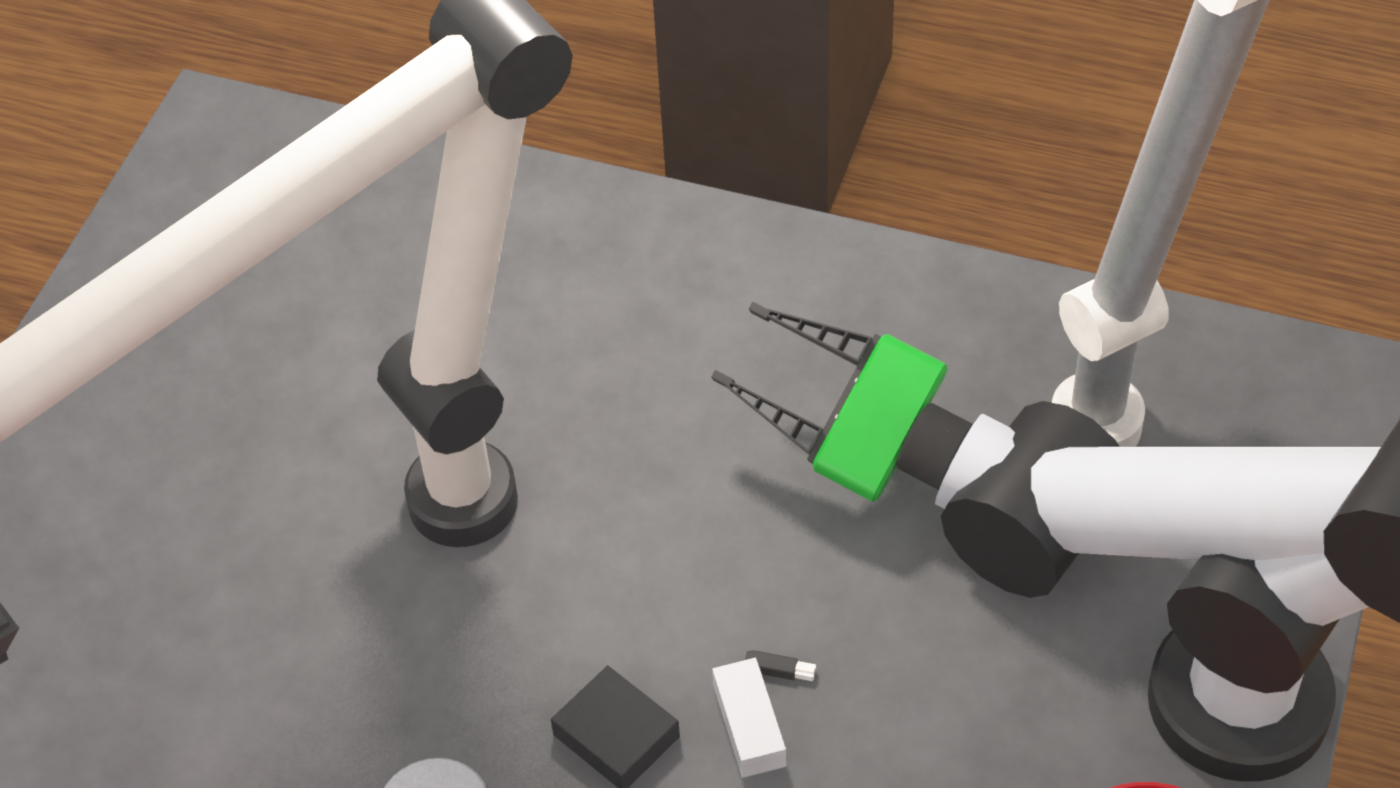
[request] What's the distance to the surface at <378, 353> from the camera position?
A. 4.6 metres B. 0.5 metres C. 2.1 metres D. 1.0 metres
[reply] C
[request] How far away from the viewer does the block @ <749, 717> sit?
A. 1.2 metres B. 1.9 metres
[reply] B
[request] Figure out whether the plug @ <782, 666> or the surface at <1390, 560> is nearer the camera.
A. the surface at <1390, 560> B. the plug @ <782, 666>
[reply] A
[request] I need to know: is the box @ <615, 728> over 1 metre from the camera?
A. No B. Yes
[reply] B
[request] What's the depth to the surface at <1027, 589>?
A. 1.9 metres B. 1.2 metres
[reply] A
